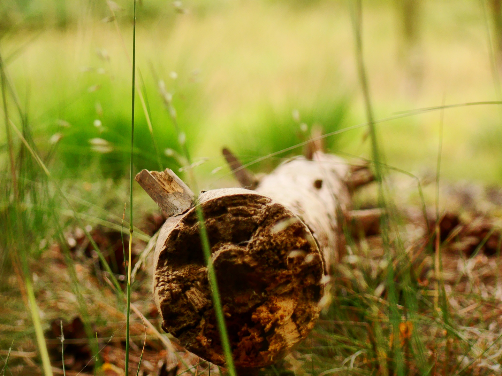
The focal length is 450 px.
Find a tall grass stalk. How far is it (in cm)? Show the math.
Position in the image: (70, 206)
Opposite edges: (9, 119), (120, 293)
Span in the image = √((120 − 9)² + (293 − 119)²) = 206 px
Physical span ≈ 16.4 cm
Depth = focal length × physical span ÷ span in the image = 450 × 16.4 ÷ 206 = 35.8 cm
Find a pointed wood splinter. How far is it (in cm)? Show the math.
Position in the image: (166, 190)
Opposite edges: (140, 171), (190, 207)
Span in the image = √((190 − 140)² + (207 − 171)²) = 62 px
Physical span ≈ 5.3 cm
Depth = focal length × physical span ÷ span in the image = 450 × 5.3 ÷ 62 = 38.5 cm
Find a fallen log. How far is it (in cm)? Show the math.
Position in the image: (250, 256)
Opposite edges: (178, 338), (341, 159)
Span in the image = √((341 − 178)² + (338 − 159)²) = 242 px
Physical span ≈ 19.8 cm
Depth = focal length × physical span ÷ span in the image = 450 × 19.8 ÷ 242 = 36.8 cm
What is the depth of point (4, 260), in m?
0.462
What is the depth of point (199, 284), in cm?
36.5
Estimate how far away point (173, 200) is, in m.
0.386
